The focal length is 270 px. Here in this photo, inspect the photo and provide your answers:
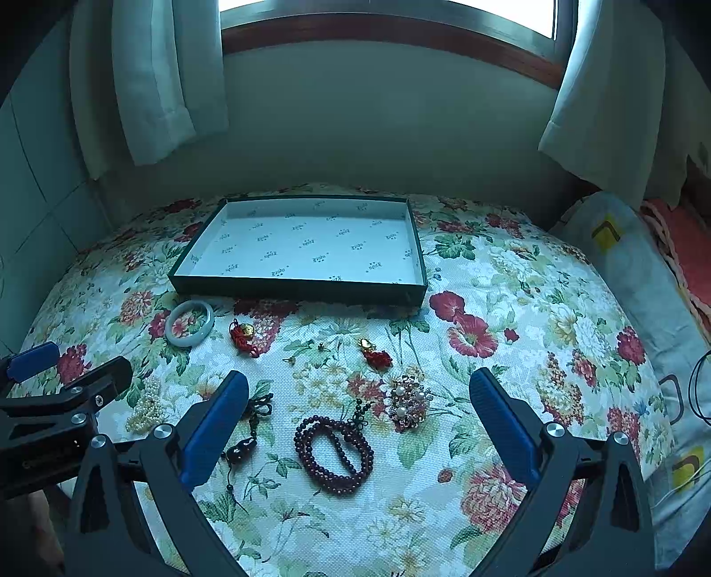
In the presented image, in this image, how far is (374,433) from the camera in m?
0.219

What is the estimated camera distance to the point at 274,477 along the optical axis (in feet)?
0.610

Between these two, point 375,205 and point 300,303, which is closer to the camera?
point 300,303

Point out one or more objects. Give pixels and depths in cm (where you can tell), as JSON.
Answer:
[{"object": "brooch", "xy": [408, 401], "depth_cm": 22.8}, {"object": "shallow dark-green tray", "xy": [302, 291], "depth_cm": 30.9}, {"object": "coiled dark-red bead strand", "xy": [333, 452]}, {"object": "bangle", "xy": [189, 328]}, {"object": "tablecloth", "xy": [510, 320], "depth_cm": 31.1}]

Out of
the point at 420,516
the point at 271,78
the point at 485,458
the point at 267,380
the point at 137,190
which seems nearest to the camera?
the point at 420,516

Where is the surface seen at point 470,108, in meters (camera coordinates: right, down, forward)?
(0.253, -0.427, 0.468)

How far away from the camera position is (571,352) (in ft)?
0.897

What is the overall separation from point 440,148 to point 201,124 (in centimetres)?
52.7

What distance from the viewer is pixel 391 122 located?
503mm

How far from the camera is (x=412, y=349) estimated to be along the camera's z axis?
281 millimetres

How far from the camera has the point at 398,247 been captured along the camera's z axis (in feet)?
1.307

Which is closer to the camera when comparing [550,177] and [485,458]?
[485,458]

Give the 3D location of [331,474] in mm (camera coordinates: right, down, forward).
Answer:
(-22, 143, 185)

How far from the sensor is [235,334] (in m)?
0.272

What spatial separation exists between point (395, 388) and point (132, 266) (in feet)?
1.590

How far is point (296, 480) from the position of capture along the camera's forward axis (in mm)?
186

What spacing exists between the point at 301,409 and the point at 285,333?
0.295ft

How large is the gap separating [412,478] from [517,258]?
1.240ft
